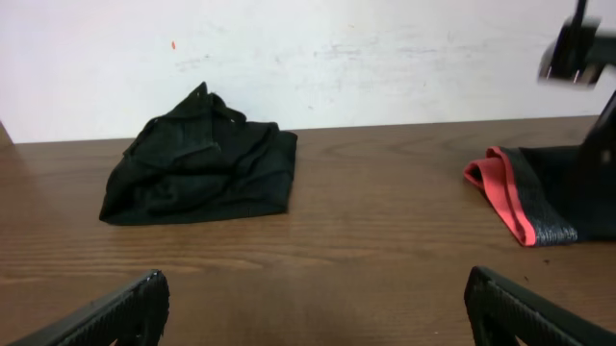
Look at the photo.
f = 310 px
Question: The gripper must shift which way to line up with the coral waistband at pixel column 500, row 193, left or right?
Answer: right

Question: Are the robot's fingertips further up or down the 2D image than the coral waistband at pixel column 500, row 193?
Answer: down

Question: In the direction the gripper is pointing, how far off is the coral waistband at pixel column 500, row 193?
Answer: 271 mm

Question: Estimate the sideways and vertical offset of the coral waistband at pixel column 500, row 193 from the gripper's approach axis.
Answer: right 239 mm and down 124 mm

